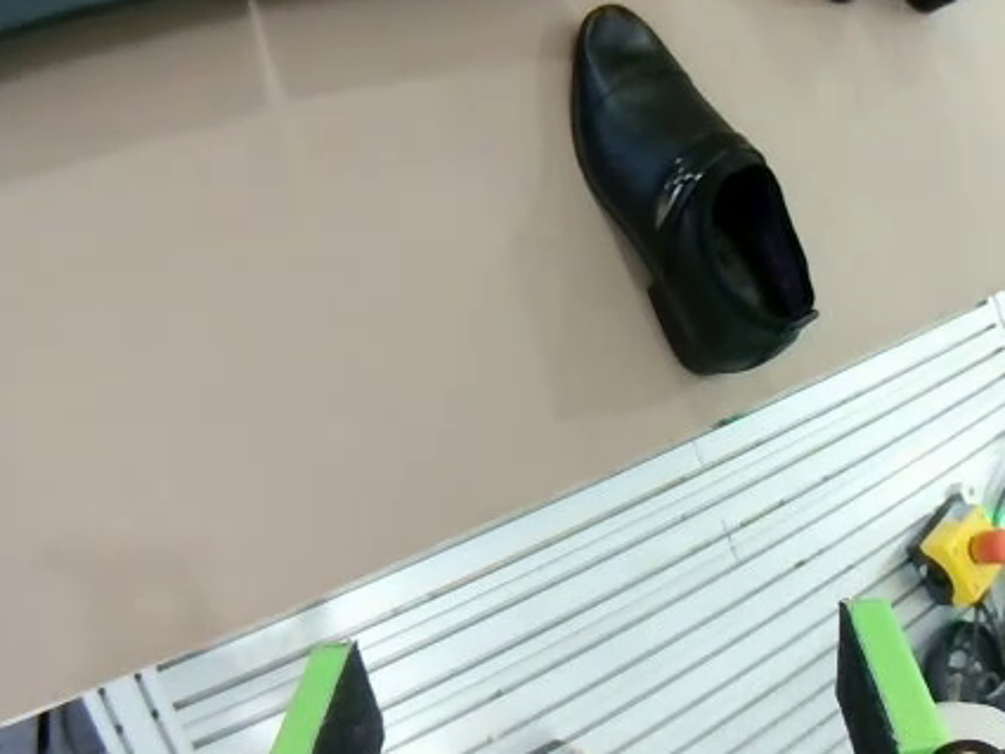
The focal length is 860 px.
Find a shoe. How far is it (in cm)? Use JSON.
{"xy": [679, 183], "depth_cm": 51.1}
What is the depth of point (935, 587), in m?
0.846
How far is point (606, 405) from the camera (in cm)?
55.1
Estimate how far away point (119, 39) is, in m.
0.436
